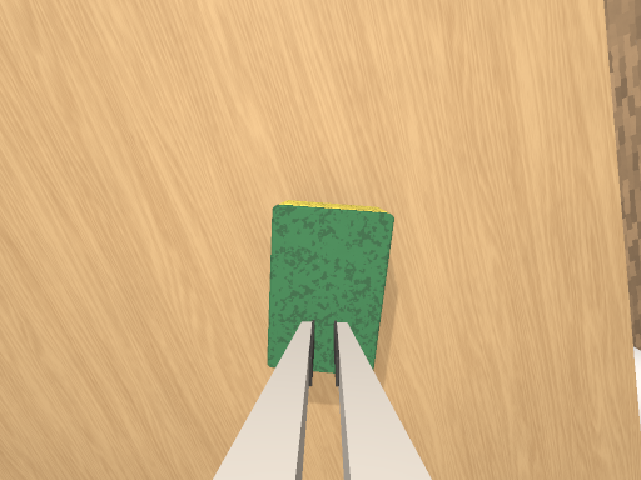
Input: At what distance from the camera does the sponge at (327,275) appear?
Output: 5.7 inches
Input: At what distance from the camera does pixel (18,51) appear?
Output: 6.4 inches
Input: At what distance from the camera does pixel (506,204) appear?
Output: 6.8 inches
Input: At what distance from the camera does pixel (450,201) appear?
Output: 6.8 inches
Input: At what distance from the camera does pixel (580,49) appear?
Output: 6.0 inches
